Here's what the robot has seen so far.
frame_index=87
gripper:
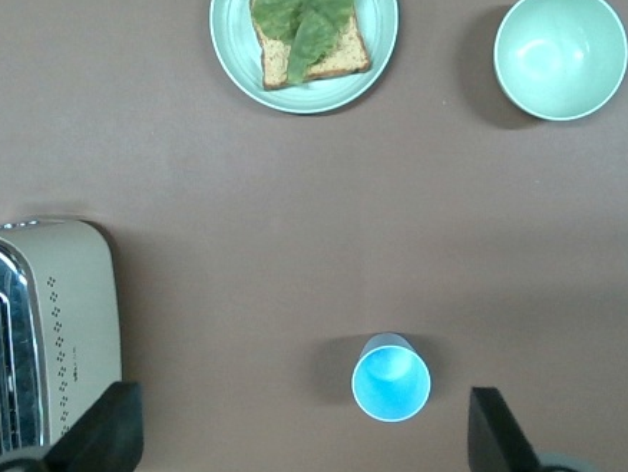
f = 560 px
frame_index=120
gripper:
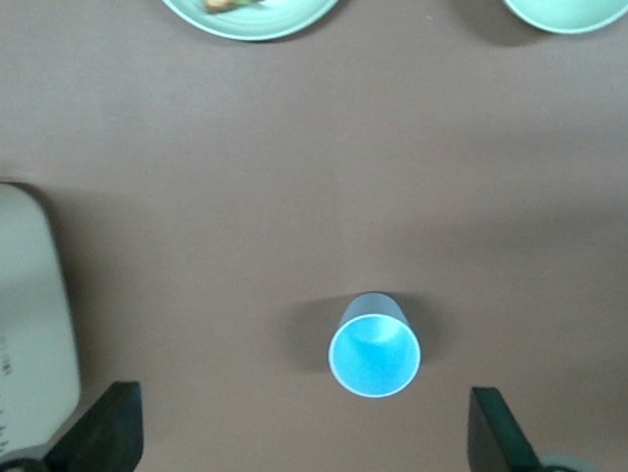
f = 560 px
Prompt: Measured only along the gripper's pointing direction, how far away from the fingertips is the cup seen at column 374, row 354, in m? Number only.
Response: 0.37

